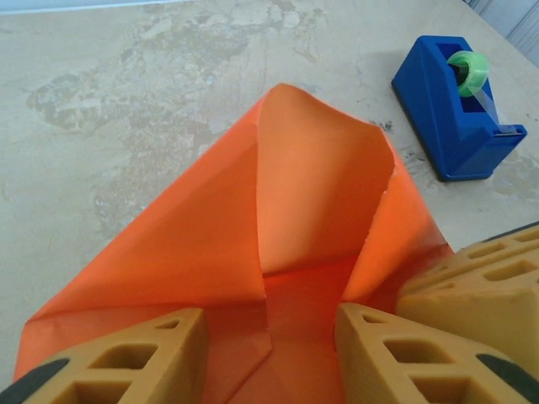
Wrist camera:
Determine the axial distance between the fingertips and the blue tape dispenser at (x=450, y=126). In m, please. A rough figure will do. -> 0.25 m from the fingertips.
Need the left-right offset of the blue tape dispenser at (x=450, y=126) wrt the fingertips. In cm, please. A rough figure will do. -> Close to 18 cm right.
